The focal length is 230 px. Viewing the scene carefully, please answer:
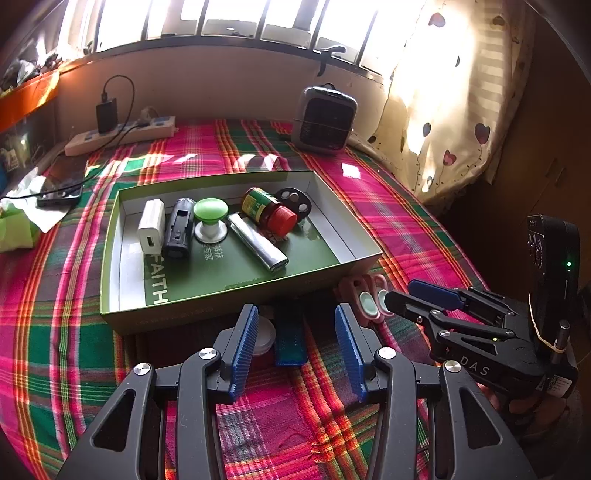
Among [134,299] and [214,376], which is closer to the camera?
[214,376]

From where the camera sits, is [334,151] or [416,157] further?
[416,157]

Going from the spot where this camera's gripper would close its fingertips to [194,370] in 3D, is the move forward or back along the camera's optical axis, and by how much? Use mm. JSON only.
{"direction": "back", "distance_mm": 64}

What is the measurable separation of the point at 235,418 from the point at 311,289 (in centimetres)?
12.5

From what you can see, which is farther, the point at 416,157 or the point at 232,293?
the point at 416,157

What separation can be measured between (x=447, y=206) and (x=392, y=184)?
0.604 m

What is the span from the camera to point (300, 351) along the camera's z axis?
152mm

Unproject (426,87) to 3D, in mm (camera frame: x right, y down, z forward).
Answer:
(360, -447, 424)

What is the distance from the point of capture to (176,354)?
0.137 m

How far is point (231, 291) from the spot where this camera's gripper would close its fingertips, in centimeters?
4.4

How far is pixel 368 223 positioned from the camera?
0.988 feet

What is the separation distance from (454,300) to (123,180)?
410mm

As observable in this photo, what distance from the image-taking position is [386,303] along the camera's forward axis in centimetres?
17.4

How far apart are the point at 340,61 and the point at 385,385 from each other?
0.672 meters

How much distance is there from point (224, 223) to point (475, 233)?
3.224ft

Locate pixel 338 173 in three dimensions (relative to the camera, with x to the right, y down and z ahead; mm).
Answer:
(80, -141, 394)

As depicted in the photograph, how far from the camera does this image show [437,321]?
0.425 ft

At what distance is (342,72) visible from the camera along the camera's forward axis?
0.464 m

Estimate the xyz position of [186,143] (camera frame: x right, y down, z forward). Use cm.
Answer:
(-19.8, -19.5, 34.8)

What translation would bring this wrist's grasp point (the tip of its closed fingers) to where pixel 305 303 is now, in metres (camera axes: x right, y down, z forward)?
(0.009, 0.011, 0.065)

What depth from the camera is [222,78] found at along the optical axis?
1.327ft

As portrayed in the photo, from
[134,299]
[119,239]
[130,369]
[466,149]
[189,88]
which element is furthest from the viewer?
[466,149]

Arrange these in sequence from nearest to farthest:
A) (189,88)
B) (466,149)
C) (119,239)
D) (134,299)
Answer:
(134,299) < (119,239) < (189,88) < (466,149)

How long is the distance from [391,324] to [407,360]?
144 mm

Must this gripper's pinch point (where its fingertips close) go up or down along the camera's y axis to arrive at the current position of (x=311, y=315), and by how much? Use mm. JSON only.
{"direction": "down", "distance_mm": 20}

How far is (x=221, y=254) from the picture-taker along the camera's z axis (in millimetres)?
206

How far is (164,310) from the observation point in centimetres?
12.7
